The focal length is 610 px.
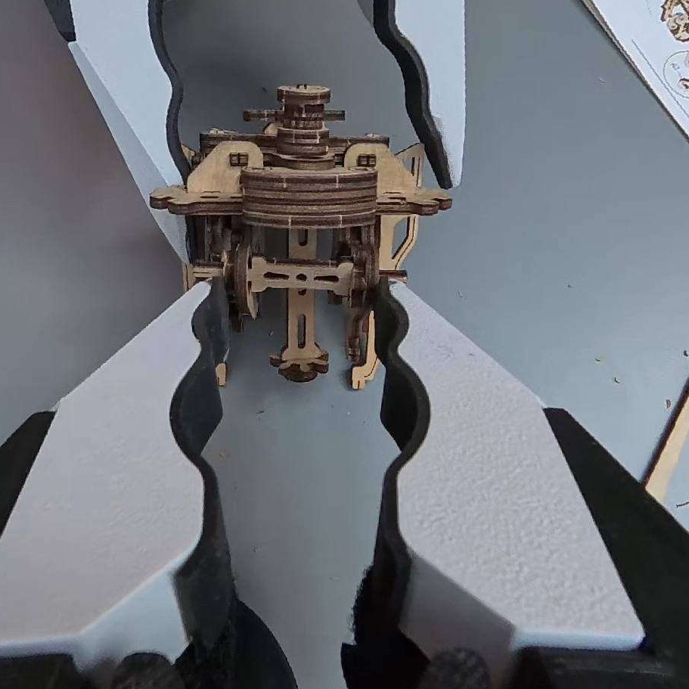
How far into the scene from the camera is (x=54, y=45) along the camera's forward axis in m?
0.238

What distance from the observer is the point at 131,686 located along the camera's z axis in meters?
0.058

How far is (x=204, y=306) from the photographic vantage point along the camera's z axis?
0.118 metres

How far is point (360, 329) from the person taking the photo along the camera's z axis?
16.8 cm

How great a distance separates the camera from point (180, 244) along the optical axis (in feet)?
0.555

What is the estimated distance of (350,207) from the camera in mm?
137

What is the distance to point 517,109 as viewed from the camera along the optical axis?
240 millimetres

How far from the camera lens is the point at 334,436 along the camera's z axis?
7.83 inches
